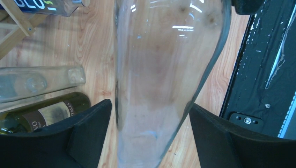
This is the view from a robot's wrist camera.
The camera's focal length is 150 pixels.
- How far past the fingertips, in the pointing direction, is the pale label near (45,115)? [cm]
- 4.7 cm
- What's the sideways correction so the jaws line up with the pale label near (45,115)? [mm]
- 191 mm left
